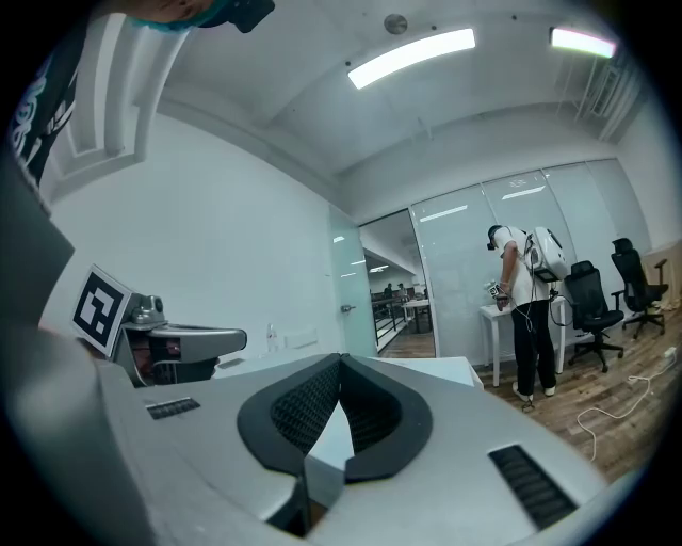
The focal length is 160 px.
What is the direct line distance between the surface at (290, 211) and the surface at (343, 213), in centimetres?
99.8

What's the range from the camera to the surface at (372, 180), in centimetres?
245.9

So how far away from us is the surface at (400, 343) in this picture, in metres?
2.901

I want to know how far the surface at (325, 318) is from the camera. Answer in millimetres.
1532

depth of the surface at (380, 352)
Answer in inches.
104.7

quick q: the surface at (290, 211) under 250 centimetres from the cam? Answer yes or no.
Yes

